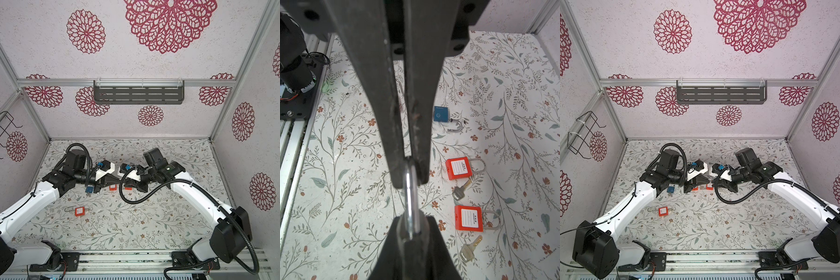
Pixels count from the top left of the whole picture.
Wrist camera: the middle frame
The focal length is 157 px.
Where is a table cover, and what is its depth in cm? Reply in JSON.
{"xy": [342, 218], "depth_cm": 28.9}
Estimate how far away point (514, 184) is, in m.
0.34
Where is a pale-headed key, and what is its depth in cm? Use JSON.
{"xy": [468, 248], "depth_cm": 28.5}
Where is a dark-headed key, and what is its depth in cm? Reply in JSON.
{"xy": [460, 191], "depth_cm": 32.4}
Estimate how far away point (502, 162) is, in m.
0.36
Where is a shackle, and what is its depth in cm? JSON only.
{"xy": [411, 201], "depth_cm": 6.1}
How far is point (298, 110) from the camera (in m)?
0.36
